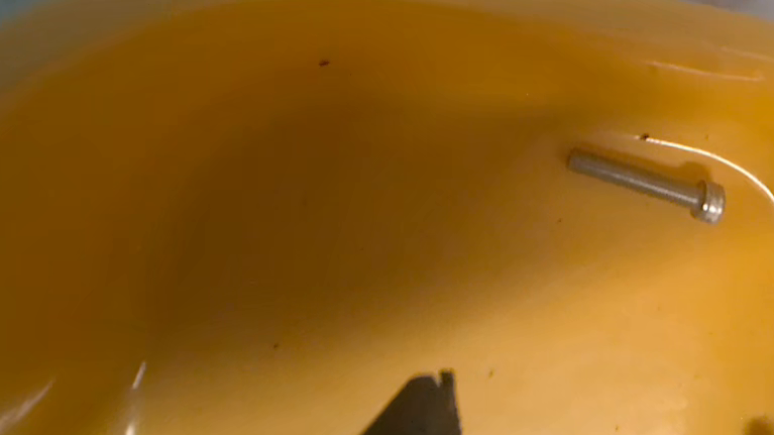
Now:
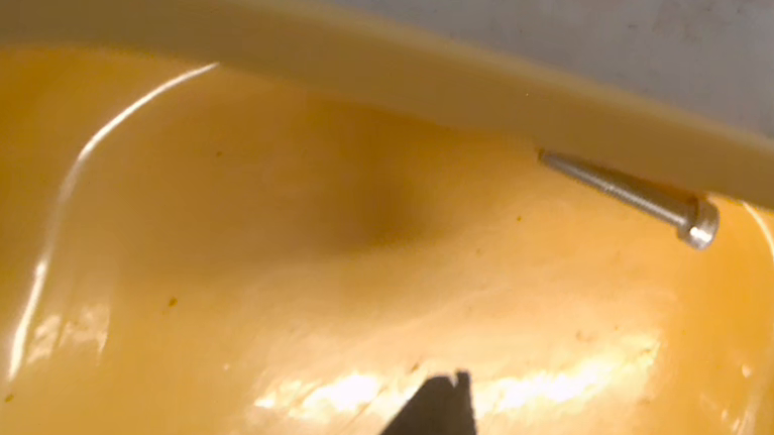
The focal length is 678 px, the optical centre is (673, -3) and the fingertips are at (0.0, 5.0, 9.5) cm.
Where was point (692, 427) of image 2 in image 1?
[745, 401]
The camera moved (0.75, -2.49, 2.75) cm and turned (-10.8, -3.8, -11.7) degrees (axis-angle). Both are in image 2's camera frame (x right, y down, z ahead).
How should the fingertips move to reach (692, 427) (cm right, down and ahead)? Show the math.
In image 1: (745, 401)
Lens distortion: small
With the camera's turn undone = (745, 401) rotated by (10.8, 3.8, 11.7) degrees = (718, 256)
Parallax in y = 256 - 427 = -171 px
Pixels from centre = 256 - (-3) = 259 px
Depth = (focal length · move down - pixels from centre · move ahead) / parallax = (678 · (-2.49) - 259 · 2.75) / (-171) = (-1688.22 - 712.25) / (-171) = -2400.47 / (-171) = 14.0 cm
Right of the camera ≈ 0.4 cm
Down from the camera ≈ 8.3 cm
Offset = (right, down, depth) - fingertips = (0.4, 8.3, 14.0) - (0.0, 5.0, 9.5) = (0.4, 3.3, 4.5) cm
Between the fingers? no
